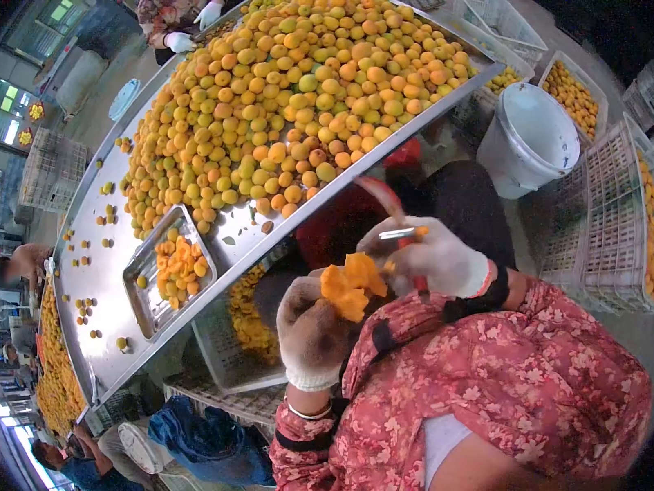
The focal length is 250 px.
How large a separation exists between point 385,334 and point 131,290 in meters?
0.74

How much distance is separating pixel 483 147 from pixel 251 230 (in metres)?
0.86

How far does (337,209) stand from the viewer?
0.68 meters

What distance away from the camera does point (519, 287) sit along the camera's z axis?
235 mm

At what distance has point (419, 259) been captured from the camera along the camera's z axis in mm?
211

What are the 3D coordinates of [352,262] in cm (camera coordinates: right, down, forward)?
(2.3, 1.5, 22.7)

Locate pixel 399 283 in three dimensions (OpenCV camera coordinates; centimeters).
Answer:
(8.2, 4.3, 27.4)

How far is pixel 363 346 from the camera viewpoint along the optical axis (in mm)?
409

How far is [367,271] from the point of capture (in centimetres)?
23.2

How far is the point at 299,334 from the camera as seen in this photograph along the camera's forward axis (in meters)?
0.22

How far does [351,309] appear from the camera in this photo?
0.23 m

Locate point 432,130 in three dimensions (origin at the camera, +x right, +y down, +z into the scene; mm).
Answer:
(430, -463, 870)

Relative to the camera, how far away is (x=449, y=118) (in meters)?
0.81

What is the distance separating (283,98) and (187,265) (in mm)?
473

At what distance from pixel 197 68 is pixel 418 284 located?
64.7cm

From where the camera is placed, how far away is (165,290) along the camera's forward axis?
22.32 inches

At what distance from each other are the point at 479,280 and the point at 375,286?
11.8 cm
